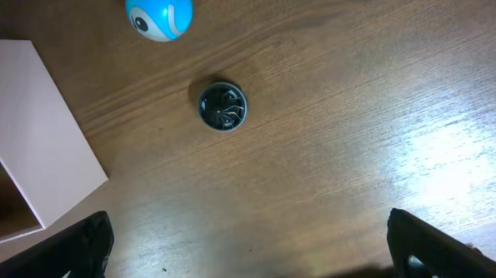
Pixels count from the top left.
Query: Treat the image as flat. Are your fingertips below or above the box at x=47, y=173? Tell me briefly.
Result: The fingertips appear below the box at x=47, y=173 in the image.
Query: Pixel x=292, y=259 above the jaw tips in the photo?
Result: No.
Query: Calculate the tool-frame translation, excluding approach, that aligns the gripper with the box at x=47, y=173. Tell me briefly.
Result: Go 19 centimetres left and 8 centimetres down.
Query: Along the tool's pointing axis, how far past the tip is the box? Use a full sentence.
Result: Counting only the direction the gripper points, the box is ahead of the jaw tips by 14 centimetres.
